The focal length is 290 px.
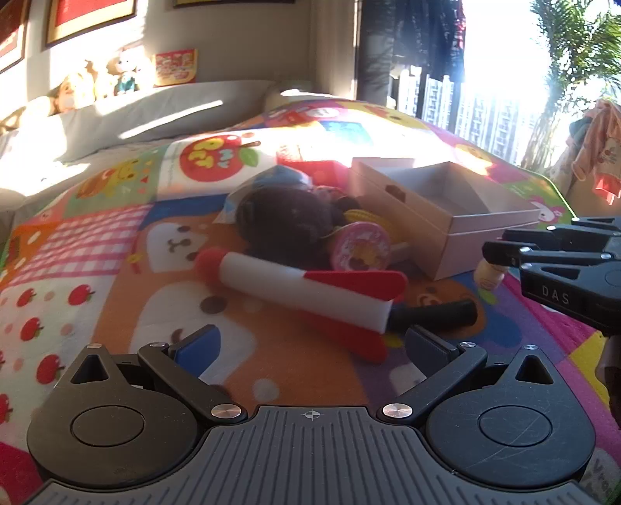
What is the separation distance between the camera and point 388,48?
46.42 inches

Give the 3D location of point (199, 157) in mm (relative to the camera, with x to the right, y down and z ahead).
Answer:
(-186, -163, 438)

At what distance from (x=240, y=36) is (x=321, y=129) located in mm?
1245

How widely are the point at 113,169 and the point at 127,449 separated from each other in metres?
0.544

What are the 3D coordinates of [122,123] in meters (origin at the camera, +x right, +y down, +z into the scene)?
(-0.933, -0.651, 1.099)

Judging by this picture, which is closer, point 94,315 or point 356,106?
point 94,315

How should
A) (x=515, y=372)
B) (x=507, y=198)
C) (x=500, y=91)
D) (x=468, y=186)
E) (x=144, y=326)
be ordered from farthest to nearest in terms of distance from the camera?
(x=500, y=91)
(x=468, y=186)
(x=507, y=198)
(x=144, y=326)
(x=515, y=372)

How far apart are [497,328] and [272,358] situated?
0.188m

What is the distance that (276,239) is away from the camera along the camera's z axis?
23.9 cm

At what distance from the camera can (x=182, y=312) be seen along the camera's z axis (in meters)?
0.210

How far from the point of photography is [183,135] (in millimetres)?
1187

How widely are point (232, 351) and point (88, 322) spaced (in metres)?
0.133

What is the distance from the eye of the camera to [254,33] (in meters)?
1.214

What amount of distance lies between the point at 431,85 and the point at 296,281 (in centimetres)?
359.2

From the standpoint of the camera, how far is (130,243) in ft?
0.934

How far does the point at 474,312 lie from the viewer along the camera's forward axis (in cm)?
20.3

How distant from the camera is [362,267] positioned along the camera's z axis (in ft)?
0.794

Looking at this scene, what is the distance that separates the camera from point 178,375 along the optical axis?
7.4 cm

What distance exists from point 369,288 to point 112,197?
0.429 meters

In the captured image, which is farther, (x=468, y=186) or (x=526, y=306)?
(x=468, y=186)

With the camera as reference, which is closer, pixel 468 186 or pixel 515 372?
pixel 515 372

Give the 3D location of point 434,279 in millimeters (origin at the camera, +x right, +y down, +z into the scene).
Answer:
(118, 22, 258)

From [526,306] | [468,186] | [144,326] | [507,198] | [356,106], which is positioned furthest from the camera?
[356,106]
